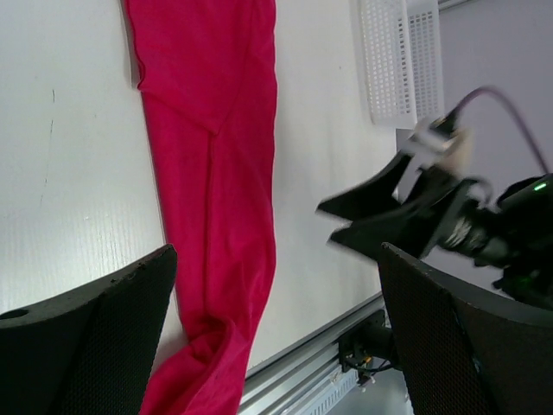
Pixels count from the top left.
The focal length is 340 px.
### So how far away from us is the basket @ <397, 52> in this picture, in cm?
68.3 centimetres.

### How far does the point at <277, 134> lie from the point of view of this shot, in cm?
50.2 centimetres.

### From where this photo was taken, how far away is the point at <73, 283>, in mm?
286 millimetres.

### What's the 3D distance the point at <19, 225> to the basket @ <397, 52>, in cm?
69.7 centimetres.

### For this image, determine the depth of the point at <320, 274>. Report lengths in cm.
58.9 centimetres.

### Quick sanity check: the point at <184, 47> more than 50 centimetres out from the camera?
No.

